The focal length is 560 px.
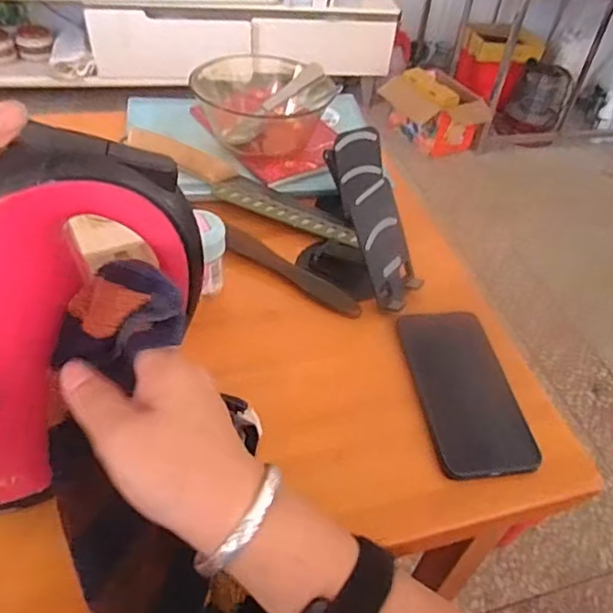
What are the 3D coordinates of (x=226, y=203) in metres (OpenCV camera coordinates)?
(-0.087, -0.113, 0.616)

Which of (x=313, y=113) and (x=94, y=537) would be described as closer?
(x=94, y=537)

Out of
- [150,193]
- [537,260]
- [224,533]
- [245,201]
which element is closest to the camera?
[224,533]

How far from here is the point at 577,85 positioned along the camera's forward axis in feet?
6.805

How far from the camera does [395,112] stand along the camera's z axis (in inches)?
83.06

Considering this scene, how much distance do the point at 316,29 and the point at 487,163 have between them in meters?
0.767

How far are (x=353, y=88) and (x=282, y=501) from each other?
2.237 m

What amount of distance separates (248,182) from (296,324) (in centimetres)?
19.6

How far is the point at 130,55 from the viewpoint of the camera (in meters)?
1.912

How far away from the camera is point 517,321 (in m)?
1.518

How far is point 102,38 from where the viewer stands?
1886mm

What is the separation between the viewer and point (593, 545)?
3.538 ft

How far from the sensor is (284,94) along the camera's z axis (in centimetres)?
67.3

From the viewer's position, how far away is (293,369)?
0.464 metres

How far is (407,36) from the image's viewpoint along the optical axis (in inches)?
90.24

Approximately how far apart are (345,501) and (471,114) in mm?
1819

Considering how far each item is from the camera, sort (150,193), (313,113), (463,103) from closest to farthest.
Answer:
(150,193) → (313,113) → (463,103)

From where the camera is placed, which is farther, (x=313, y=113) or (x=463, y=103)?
(x=463, y=103)

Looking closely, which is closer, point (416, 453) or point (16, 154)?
point (16, 154)

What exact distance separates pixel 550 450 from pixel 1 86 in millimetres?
2149

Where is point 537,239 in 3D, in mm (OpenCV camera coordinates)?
(724, -209, 1719)

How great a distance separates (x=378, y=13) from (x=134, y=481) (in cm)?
209.5

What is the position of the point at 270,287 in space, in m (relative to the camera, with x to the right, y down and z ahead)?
(-0.033, -0.018, 0.525)
